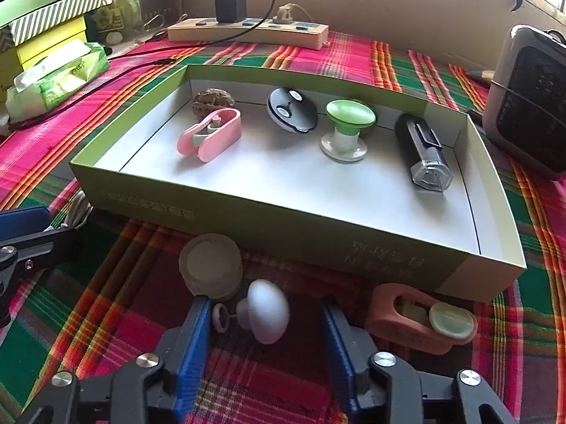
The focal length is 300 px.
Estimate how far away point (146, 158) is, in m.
0.192
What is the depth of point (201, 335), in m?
0.095
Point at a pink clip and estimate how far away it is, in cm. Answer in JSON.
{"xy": [212, 133], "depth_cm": 19.3}
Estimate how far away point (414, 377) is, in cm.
6.6
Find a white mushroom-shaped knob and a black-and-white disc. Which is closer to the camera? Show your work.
White mushroom-shaped knob: pixel (267, 311), depth ≈ 10.9 cm
Black-and-white disc: pixel (291, 111), depth ≈ 19.9 cm
Depths: 10.9 < 19.9
Answer: white mushroom-shaped knob
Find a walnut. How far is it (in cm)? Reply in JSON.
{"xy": [213, 101], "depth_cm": 19.8}
